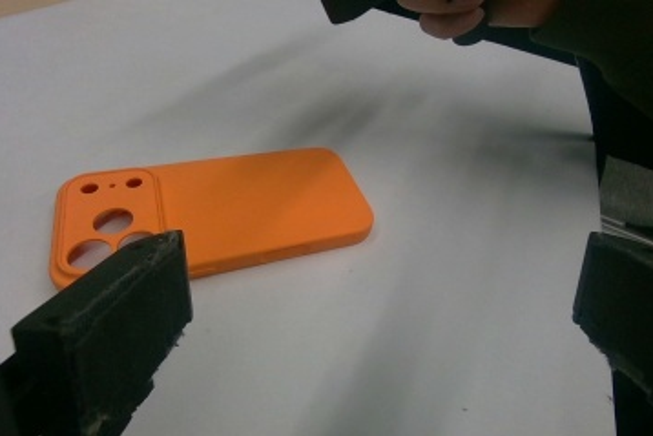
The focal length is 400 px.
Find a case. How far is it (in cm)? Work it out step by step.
Position in the image: (225, 207)
Edges: (51, 235), (366, 200)
Size in the image = √((366 - 51)² + (235 - 200)²) = 317 px
Physical size ≈ 15.3 cm
Depth = focal length × physical size / size in the image = 400 × 15.3 / 317 = 19.3 cm
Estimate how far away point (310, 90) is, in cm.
32.6
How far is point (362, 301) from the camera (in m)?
0.192
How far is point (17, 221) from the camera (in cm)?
19.3
